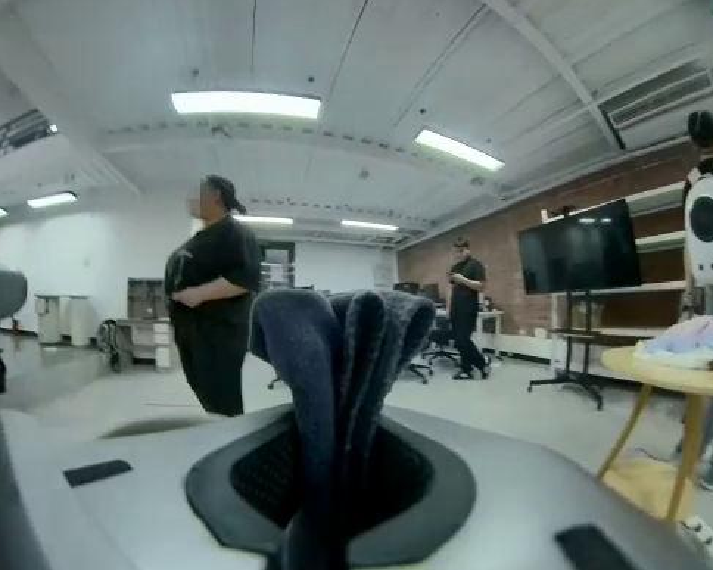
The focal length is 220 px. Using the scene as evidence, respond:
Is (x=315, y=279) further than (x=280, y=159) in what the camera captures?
Yes

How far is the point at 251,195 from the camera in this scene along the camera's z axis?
381.4cm

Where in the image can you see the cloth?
(338, 352)

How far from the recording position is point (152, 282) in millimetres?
2576

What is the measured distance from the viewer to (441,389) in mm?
2454

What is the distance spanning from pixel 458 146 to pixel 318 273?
415.9 cm

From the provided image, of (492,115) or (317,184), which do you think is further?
(317,184)

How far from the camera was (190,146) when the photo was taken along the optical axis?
7.242ft

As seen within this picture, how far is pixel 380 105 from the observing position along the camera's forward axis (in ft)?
6.614

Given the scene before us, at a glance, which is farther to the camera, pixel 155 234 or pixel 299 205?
pixel 299 205

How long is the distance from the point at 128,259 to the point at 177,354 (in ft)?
5.776

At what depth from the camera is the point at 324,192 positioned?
13.029 feet

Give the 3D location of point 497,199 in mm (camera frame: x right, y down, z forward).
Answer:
(2655, -1604, 3728)

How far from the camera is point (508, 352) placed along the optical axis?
3.746m

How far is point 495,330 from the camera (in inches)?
155.84

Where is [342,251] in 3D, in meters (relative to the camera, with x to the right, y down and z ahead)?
(-0.361, -0.897, 5.794)

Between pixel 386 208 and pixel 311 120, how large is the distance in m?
2.889

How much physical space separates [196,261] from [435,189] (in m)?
4.117
